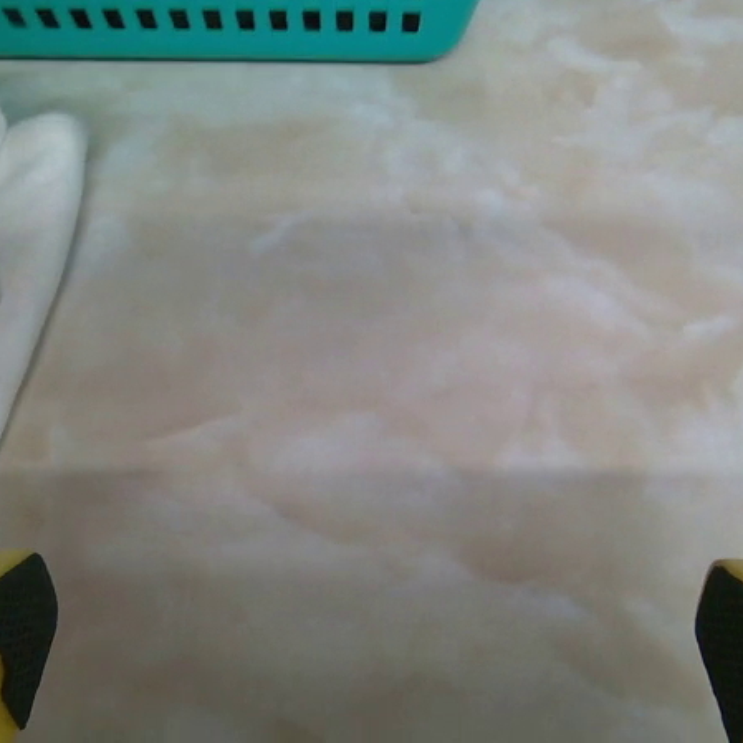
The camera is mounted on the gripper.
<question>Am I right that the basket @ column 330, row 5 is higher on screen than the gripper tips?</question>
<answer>yes</answer>
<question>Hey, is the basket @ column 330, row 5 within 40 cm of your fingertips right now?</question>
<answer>yes</answer>
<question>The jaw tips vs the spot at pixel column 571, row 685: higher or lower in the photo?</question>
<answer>higher</answer>
